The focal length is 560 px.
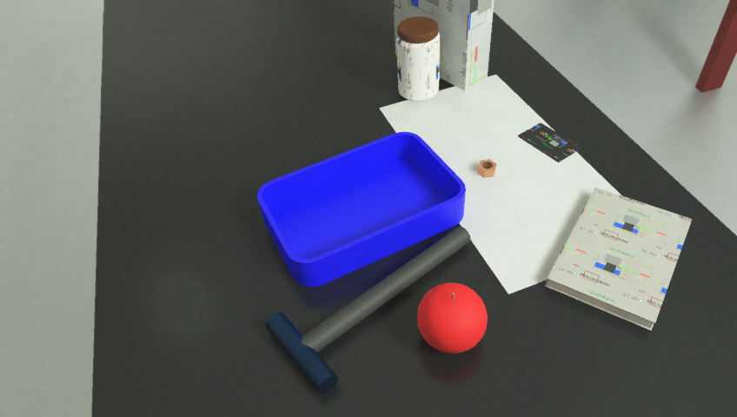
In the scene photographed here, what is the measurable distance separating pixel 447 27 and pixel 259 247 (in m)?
0.493

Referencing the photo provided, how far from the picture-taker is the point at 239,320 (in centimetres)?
70.1

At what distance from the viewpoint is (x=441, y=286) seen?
0.633m

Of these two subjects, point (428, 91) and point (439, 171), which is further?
point (428, 91)

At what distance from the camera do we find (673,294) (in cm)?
68.1

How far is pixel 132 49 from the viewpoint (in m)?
1.205

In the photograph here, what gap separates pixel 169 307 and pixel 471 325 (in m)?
0.385

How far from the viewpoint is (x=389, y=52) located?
1.120m

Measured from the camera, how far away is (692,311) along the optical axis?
0.663m

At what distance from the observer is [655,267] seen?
0.689 metres

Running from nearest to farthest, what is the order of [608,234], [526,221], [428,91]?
[608,234]
[526,221]
[428,91]

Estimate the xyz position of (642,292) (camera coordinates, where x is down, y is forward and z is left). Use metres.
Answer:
(0.099, 0.665, -0.324)

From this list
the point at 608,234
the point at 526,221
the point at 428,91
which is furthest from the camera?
the point at 428,91

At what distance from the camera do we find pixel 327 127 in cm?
96.4

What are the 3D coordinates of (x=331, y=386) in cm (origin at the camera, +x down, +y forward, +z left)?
(19.7, 62.3, 4.1)

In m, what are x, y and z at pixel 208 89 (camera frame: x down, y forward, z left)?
(-0.226, 1.074, 0.306)

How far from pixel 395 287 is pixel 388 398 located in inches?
5.30

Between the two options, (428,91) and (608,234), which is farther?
(428,91)

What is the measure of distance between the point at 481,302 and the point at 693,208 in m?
0.371

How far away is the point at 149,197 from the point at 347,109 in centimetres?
36.1

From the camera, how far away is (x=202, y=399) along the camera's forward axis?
630mm

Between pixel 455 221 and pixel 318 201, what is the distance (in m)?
0.204

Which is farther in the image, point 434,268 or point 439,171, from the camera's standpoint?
point 439,171
